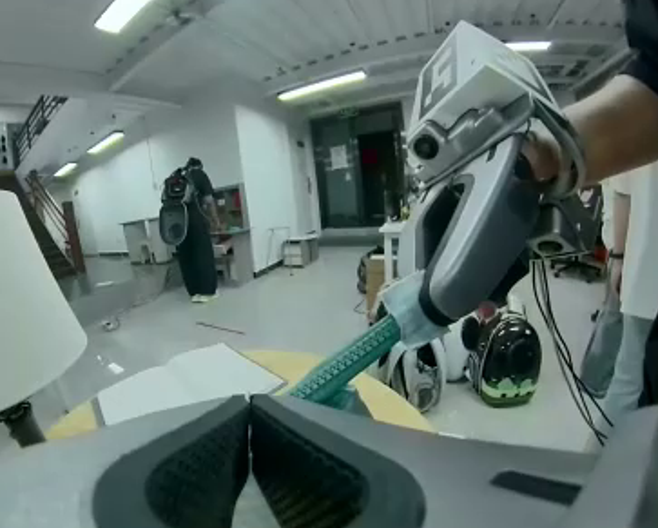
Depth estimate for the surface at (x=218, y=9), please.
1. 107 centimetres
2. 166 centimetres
2. 166 centimetres
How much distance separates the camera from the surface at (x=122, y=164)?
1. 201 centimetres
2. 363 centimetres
2. 363 centimetres
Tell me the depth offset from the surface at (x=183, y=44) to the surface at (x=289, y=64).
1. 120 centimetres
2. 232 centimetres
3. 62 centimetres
1. 120 centimetres
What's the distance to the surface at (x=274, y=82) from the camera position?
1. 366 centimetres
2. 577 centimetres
1. 366 centimetres
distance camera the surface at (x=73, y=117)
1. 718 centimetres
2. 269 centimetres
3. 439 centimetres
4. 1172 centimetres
2. 269 centimetres
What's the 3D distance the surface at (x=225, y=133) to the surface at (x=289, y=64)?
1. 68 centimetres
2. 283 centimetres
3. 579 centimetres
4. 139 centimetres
4. 139 centimetres
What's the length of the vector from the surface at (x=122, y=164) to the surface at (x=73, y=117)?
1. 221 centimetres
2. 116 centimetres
2. 116 centimetres
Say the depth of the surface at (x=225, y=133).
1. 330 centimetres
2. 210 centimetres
1. 330 centimetres
